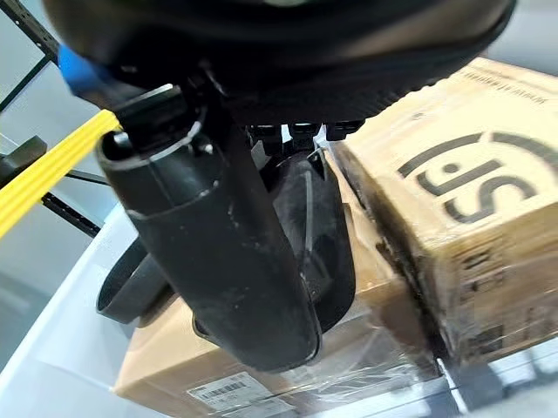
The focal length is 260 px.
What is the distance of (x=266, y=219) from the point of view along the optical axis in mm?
66

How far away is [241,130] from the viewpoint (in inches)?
2.65

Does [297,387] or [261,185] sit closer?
[261,185]

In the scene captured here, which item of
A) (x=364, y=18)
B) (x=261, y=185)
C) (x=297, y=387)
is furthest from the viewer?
(x=297, y=387)

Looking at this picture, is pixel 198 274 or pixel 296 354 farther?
pixel 296 354

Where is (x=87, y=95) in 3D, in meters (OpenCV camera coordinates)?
(-0.039, -0.025, 0.053)

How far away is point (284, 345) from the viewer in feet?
0.270

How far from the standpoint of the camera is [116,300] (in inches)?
10.57

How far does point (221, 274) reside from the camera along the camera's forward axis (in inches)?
2.43

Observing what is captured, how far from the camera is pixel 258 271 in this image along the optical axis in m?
0.065

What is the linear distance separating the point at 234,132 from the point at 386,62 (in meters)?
0.035

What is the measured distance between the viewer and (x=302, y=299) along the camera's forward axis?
0.264 feet

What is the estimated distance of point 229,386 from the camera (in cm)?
20.4

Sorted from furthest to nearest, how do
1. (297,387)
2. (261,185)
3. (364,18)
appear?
(297,387) > (261,185) > (364,18)

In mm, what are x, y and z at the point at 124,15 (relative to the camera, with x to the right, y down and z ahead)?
(-24, -32, 41)

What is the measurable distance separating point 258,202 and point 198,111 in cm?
2.3

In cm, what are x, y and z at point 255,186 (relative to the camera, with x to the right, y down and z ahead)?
(-0.6, -0.8, 6.4)

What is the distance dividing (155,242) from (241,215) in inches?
0.74

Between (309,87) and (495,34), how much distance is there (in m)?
0.036

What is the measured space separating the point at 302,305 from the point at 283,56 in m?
0.065

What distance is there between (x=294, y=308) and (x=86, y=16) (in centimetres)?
7.7

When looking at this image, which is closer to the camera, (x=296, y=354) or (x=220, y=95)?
(x=220, y=95)

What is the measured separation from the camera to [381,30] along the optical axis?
4.5 centimetres
